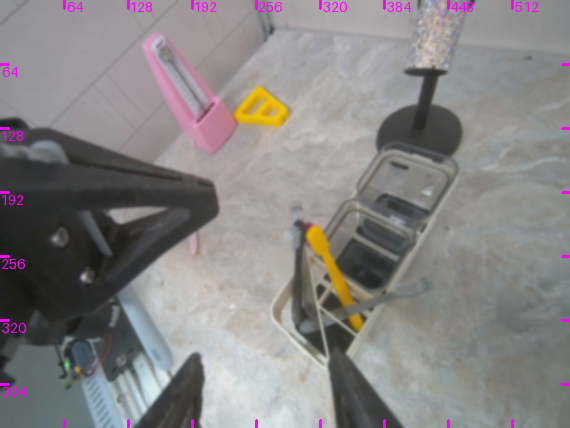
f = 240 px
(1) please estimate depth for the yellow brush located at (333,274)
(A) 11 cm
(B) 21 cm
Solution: B
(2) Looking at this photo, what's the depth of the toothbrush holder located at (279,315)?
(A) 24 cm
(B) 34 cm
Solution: A
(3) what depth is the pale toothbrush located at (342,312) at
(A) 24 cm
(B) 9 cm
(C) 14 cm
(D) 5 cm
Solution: A
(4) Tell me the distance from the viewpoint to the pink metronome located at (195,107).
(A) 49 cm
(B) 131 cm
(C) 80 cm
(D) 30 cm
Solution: A
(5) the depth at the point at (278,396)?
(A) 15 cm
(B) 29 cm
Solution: B
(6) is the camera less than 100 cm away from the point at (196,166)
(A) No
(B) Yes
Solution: B
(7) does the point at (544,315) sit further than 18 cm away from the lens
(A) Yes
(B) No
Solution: A
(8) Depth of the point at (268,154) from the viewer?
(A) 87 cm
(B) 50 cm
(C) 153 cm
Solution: B
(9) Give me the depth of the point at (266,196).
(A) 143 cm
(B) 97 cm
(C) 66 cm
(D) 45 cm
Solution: D
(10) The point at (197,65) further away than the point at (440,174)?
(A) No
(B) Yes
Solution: B
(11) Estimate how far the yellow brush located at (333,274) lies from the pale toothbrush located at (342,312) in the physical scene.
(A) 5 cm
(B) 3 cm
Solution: A
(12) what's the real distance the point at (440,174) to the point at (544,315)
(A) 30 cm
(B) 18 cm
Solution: B
